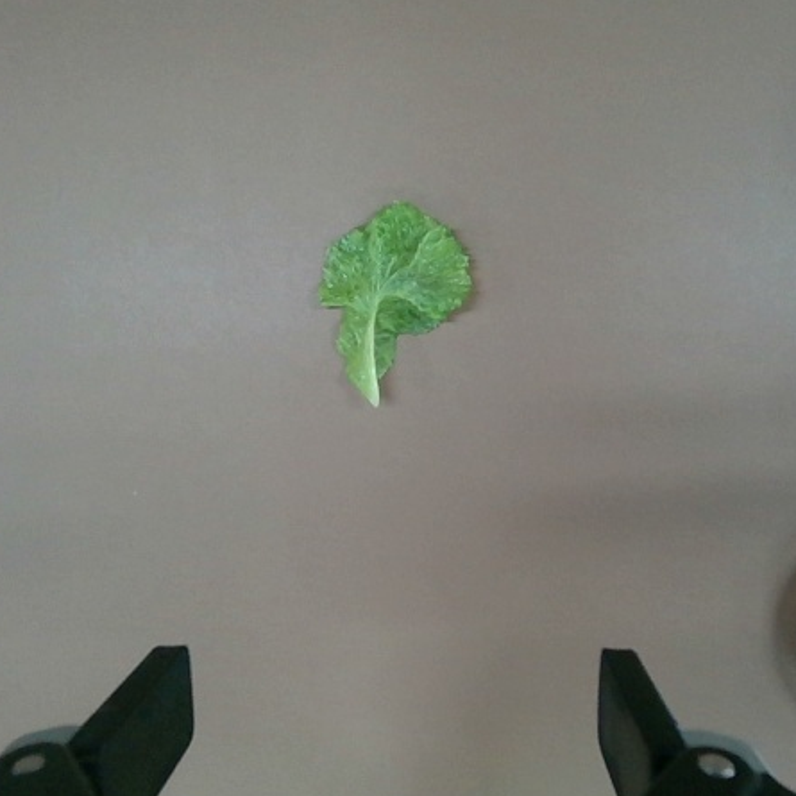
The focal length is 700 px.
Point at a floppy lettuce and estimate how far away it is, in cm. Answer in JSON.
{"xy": [394, 276], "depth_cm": 59.5}
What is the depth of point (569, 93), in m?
0.586
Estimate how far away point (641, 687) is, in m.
0.131
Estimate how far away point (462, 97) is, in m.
0.588
